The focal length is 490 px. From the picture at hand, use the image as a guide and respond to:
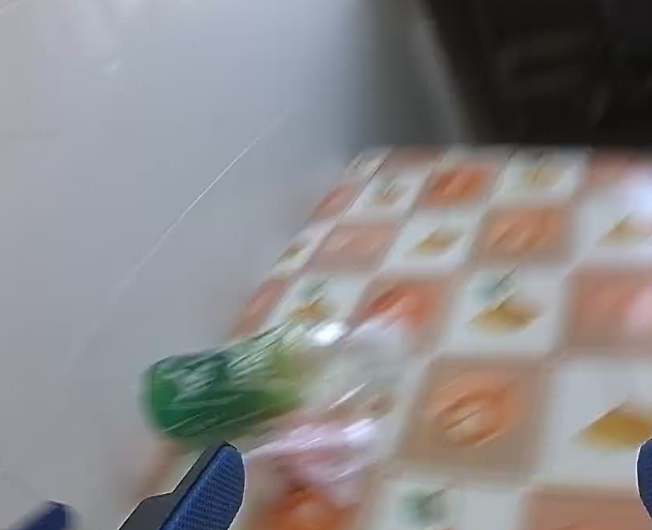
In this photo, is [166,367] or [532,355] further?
[166,367]

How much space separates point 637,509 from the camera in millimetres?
198

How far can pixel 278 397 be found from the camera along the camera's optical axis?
34.9 centimetres

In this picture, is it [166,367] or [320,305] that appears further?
[320,305]

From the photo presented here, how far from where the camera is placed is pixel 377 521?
0.906 ft

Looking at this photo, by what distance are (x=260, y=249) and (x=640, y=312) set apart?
1.515 feet

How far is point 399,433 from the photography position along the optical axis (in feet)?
1.056

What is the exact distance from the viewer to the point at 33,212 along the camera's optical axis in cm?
38.7

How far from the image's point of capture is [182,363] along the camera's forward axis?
38.5 centimetres

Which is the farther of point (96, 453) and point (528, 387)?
point (96, 453)

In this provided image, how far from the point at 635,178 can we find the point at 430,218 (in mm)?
222

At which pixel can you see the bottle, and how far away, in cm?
(223,394), 35.8 cm

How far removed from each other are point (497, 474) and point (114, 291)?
0.383 m

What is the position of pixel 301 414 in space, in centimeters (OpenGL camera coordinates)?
(-2.0, -10.6, -34.3)

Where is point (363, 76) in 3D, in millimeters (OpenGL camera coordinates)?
(56, 357, -877)

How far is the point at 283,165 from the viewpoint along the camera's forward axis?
682 mm

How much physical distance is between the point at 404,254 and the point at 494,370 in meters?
0.188

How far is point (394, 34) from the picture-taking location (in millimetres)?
995
